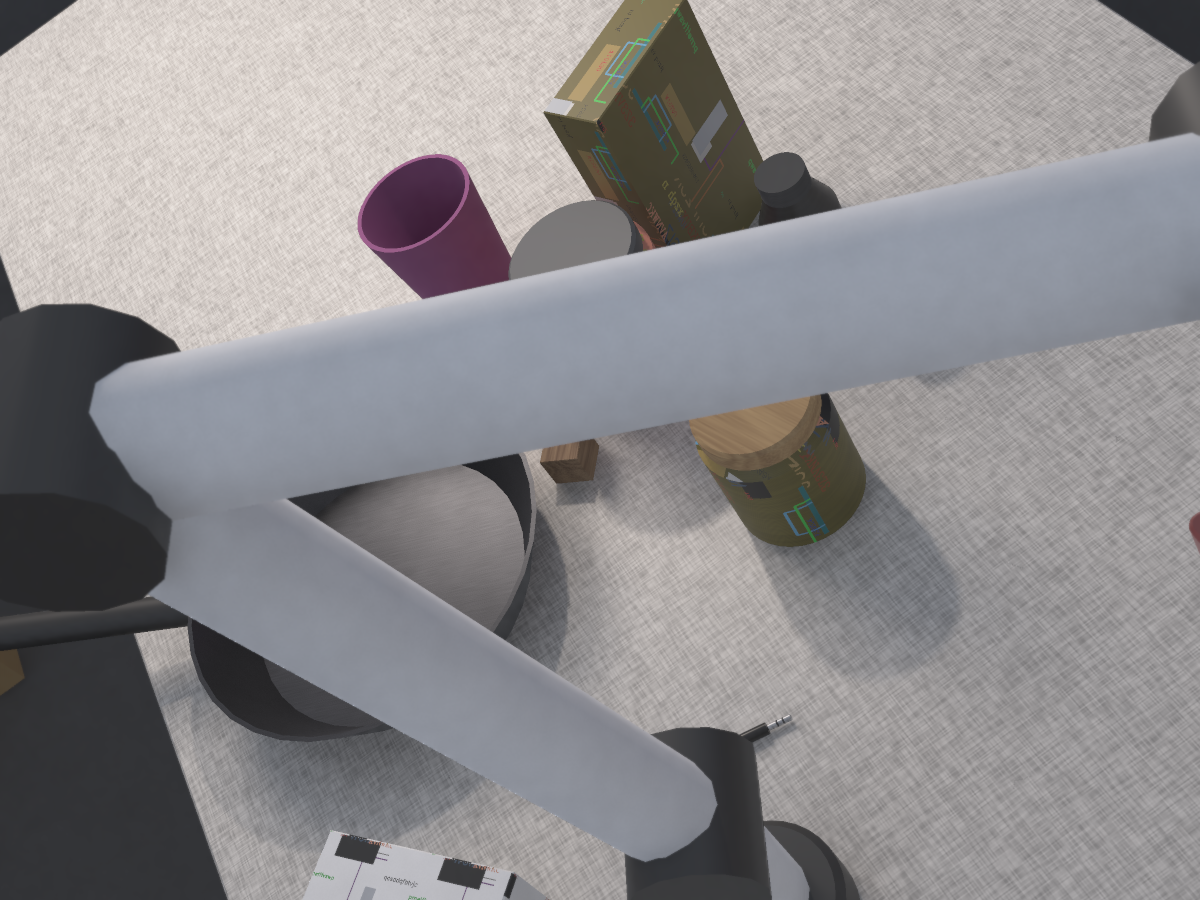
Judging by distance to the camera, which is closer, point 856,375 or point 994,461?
point 856,375

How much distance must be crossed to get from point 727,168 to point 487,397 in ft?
2.07

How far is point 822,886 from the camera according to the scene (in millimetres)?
751

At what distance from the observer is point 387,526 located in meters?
1.03

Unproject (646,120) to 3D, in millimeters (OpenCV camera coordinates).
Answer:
(27, -193, 936)

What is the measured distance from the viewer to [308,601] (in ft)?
1.63

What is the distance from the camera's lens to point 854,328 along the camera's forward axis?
0.40 meters

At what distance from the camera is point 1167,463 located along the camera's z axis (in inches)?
32.95

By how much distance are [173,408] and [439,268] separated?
1.956 feet

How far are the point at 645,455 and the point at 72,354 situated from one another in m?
0.56

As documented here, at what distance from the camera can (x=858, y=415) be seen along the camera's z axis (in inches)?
36.71

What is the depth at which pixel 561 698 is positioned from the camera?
0.59 m

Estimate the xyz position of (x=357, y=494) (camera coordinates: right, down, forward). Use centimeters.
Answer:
(-16.0, 2.9, 105.4)

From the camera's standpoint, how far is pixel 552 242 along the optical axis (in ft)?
3.08

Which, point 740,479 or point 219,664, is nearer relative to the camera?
point 740,479

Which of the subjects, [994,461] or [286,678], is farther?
[286,678]

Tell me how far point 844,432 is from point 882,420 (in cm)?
6.3
